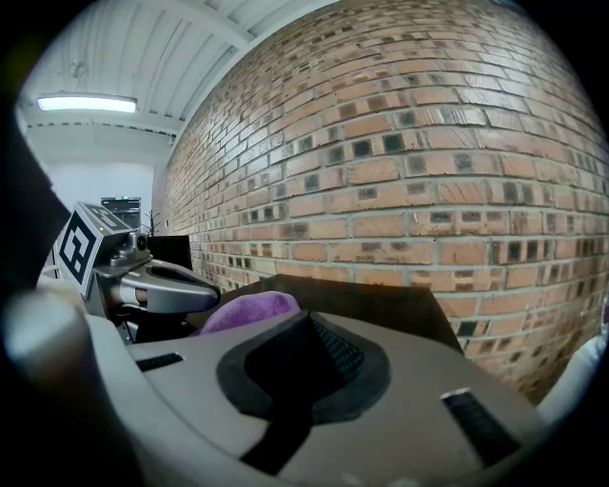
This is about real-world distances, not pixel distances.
Operator: Compute the norm of the vector from the spot at (260, 181) to the spot at (178, 233).
Robot: 1384 mm
Operator: I'd like the distance from the camera to the spot at (249, 137).
Robot: 493 mm
Operator: Depth to the spot at (415, 244), please.
Robot: 256 mm
Operator: Okay, the spot at (260, 181) versus the spot at (368, 260): which one's closer to the camera?
Robot: the spot at (368, 260)
Operator: How far from the spot at (273, 215) is the spot at (249, 137)?
Robot: 366 mm
Operator: What is the distance between the camera and the spot at (178, 233)?
Robot: 1202 mm
Operator: From this vantage point, how far off is the spot at (237, 152)?
Robot: 541 mm
Operator: What depth does the camera see the spot at (273, 215) at?
Robot: 451 mm
